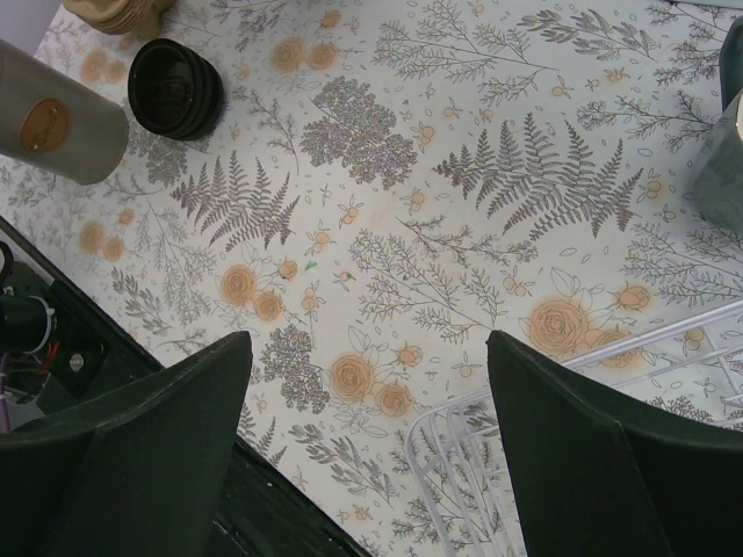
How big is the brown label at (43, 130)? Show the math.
True size: about 5.5 cm
Endpoints: (34, 151), (57, 101)
Size in pixels = sqrt((57 - 34)^2 + (151 - 101)^2) = 55 px
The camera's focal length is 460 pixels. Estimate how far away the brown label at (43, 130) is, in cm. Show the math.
Depth = focal length * true size / size in pixels = 460 * 5.5 / 55 = 46.0 cm
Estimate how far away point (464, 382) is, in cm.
36.0
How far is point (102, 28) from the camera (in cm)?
48.4
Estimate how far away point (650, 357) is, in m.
0.319
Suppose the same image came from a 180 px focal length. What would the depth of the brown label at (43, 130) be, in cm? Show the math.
Depth = focal length * true size / size in pixels = 180 * 5.5 / 55 = 18.0 cm
